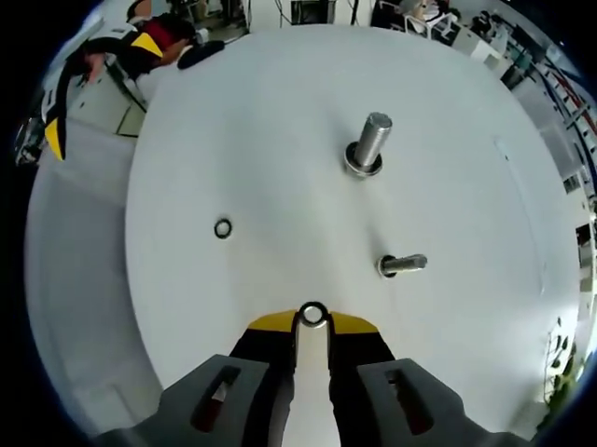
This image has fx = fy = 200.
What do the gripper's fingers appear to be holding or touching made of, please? Shiny metal
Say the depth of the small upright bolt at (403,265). 12.3 cm
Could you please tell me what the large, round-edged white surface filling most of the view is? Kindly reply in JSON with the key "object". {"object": "table"}
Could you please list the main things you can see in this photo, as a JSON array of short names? ["white table", "bolts", "washers", "gripper fingers"]
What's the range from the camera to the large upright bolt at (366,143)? 13.8 cm
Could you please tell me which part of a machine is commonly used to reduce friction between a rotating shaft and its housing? A bearing
